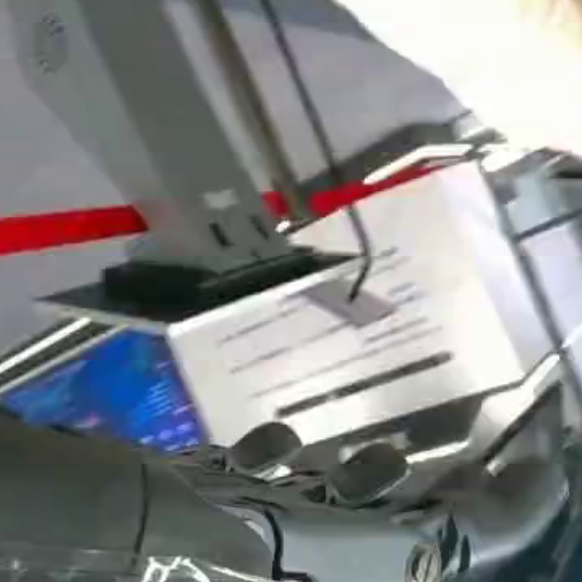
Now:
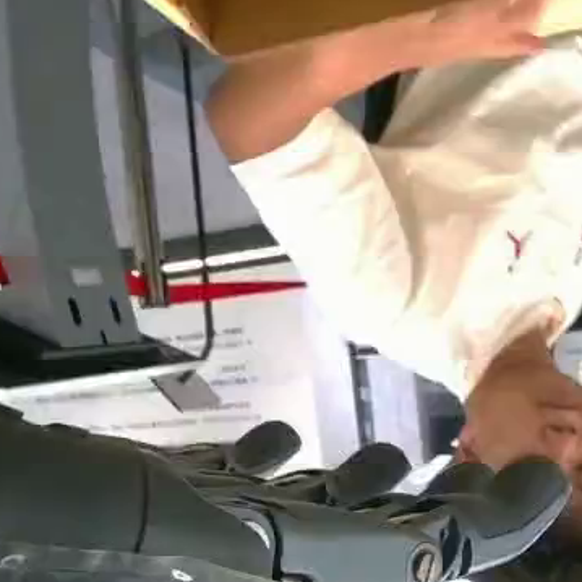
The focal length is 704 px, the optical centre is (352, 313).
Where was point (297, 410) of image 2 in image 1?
[476, 315]
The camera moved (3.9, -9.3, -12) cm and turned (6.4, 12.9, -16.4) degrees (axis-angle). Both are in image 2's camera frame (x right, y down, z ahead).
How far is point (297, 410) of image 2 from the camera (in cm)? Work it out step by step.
Match in image 1: (476, 315)
Lens distortion: small
Without the rotation = (476, 315) rotated by (-6.4, -12.9, 16.4) degrees = (302, 405)
Disparity in x = 302 - 297 = 5 px, too small to triangulate
Depth: about 541.8 cm
